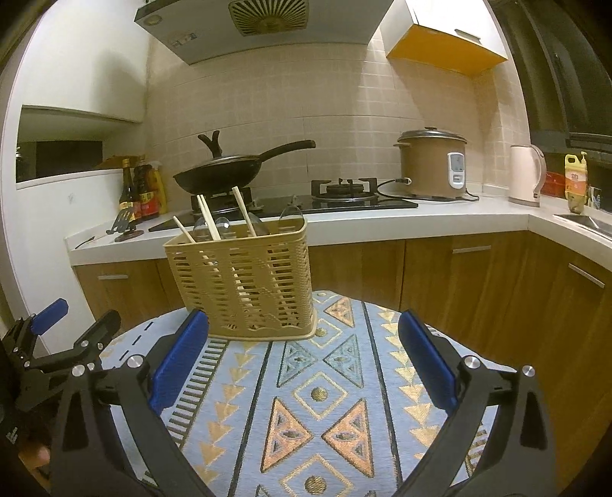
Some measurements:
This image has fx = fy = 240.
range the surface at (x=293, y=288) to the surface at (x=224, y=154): 901 mm
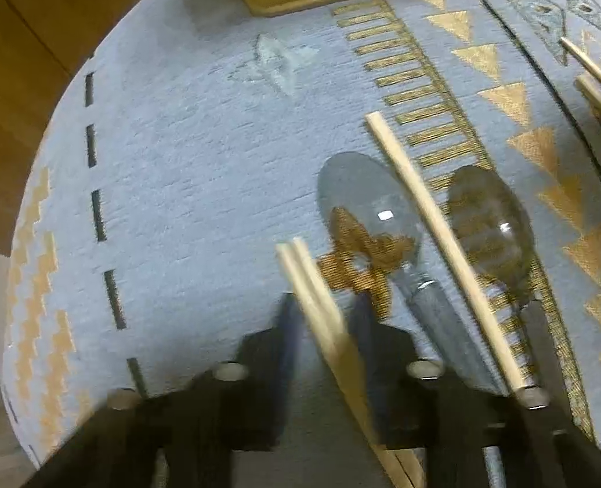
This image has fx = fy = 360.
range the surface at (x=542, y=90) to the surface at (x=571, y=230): 73 mm
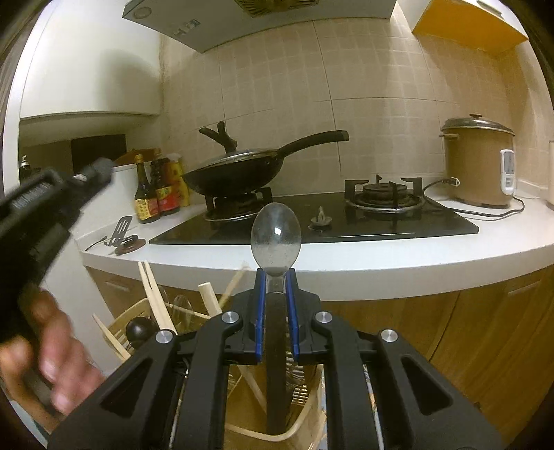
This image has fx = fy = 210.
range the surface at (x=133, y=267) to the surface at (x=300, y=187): 651 mm
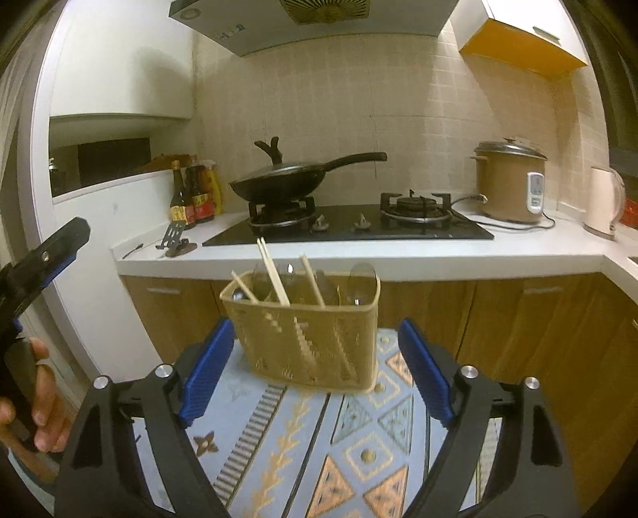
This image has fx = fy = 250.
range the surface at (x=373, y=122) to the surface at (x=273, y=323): 879 mm
